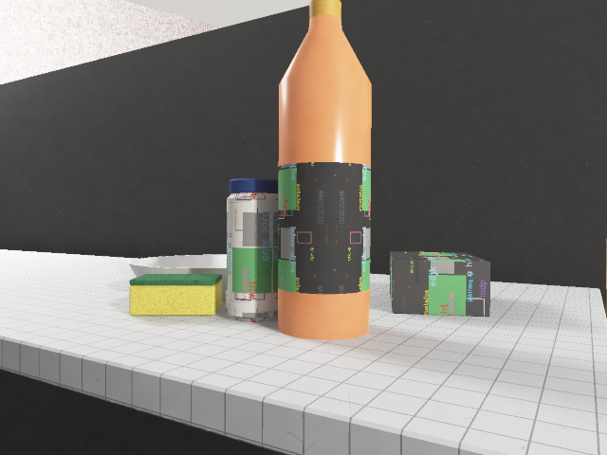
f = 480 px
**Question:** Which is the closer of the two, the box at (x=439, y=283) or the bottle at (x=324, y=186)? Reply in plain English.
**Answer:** the bottle

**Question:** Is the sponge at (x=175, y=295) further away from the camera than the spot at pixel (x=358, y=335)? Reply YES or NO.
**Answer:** YES

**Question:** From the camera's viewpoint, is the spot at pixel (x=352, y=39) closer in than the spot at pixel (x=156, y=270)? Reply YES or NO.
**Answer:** NO

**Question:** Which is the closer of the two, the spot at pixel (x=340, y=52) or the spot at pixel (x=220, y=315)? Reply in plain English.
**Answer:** The closer one is the spot at pixel (x=340, y=52).

